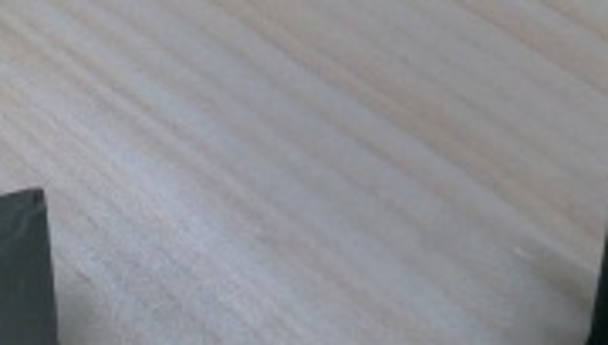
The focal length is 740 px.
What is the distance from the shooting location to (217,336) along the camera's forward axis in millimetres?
103

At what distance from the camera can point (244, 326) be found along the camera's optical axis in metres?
0.104

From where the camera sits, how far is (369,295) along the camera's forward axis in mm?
107

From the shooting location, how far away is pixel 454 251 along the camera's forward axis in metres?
0.111

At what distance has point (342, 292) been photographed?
4.22 inches

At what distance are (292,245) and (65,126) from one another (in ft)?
0.140

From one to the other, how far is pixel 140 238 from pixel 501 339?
55mm

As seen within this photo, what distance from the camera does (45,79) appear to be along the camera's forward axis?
0.124m

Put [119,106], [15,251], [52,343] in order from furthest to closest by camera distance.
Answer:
[119,106]
[52,343]
[15,251]

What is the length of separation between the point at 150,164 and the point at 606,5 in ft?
0.288

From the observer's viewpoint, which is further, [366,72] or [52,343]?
[366,72]

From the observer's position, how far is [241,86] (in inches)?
4.92

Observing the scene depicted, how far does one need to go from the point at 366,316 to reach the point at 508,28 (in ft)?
0.200

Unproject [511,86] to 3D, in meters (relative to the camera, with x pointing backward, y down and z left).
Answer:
(-0.128, -0.015, -0.035)

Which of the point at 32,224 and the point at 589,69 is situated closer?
the point at 32,224

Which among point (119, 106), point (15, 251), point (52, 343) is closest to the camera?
point (15, 251)

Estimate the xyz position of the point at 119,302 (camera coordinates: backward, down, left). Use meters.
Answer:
(-0.105, 0.019, 0.027)

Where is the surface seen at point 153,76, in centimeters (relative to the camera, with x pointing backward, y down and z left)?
(-12.5, -1.6, 2.6)

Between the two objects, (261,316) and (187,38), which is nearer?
(261,316)

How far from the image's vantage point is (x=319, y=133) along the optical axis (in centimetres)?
12.1

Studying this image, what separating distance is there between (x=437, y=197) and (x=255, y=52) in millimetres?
41

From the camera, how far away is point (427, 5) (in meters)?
0.136

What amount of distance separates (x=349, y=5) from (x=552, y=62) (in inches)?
1.45
